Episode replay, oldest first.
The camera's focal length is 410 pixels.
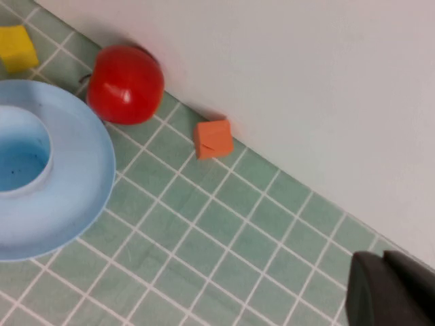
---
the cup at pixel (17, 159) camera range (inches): 17.3
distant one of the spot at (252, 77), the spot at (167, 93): spot at (167, 93)
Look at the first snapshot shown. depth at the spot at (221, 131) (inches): 18.7
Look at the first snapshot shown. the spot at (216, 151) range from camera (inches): 18.5
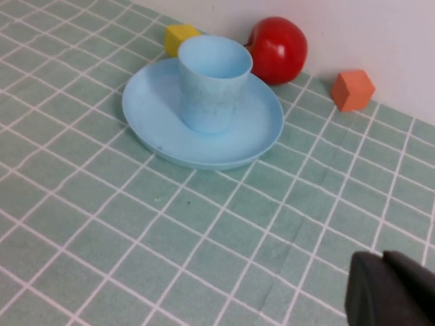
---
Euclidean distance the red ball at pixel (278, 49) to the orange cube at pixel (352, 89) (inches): 4.2
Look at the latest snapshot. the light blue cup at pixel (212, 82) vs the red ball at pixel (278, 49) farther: red ball
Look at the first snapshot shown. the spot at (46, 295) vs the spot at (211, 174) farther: spot at (211, 174)
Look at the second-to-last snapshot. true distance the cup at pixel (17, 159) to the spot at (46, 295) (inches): 5.7
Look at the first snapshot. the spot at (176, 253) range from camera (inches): 17.9
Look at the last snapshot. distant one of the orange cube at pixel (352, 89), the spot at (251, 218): orange cube at pixel (352, 89)
